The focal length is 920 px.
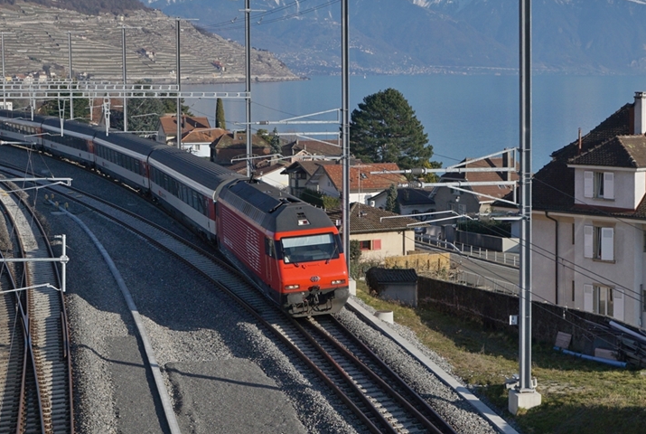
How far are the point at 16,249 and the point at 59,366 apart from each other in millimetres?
12291

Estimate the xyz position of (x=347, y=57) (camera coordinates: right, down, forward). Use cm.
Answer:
(68, -445, 2558)

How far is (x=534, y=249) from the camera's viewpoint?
33.3 metres

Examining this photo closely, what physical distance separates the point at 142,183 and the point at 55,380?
22787 mm

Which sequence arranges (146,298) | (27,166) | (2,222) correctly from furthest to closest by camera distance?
(27,166)
(2,222)
(146,298)

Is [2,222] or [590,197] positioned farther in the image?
[2,222]

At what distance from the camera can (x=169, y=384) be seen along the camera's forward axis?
1876 centimetres

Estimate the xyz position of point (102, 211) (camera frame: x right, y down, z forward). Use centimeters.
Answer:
(-901, -25, 3771)

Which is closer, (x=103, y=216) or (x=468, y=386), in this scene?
(x=468, y=386)

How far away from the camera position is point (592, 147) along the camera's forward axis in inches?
1274

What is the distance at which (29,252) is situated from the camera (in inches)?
1224

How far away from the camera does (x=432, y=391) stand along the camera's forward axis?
18.3 meters

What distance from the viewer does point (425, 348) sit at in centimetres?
2089

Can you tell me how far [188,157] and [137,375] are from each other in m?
17.7

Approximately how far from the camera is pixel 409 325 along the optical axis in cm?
2414

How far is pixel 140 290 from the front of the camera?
25.8 meters

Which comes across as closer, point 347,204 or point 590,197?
point 347,204

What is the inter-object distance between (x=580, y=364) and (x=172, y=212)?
1894 cm

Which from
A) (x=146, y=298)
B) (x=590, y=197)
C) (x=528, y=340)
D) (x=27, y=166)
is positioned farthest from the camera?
(x=27, y=166)

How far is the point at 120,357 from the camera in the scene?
20.5 m

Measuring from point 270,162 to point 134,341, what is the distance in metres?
47.2

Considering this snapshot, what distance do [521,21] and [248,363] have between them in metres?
9.12

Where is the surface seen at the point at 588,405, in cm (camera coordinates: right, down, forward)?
(480, 340, 1691)
